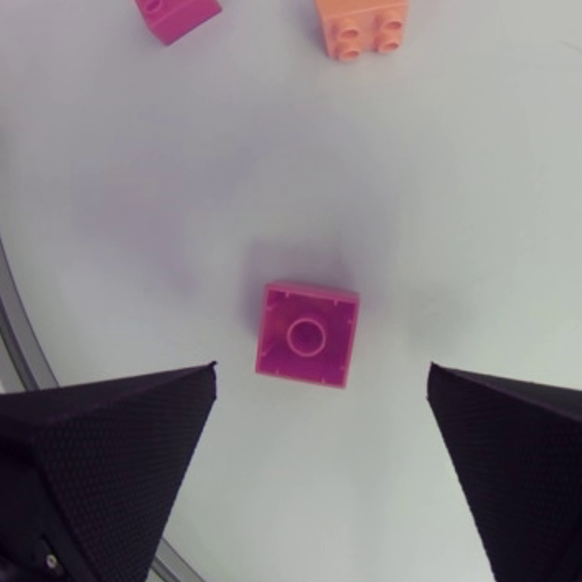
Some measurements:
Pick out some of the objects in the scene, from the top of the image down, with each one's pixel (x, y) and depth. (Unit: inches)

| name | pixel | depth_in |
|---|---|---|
| orange toy block | [352, 28] | 4.2 |
| magenta toy block | [307, 333] | 5.0 |

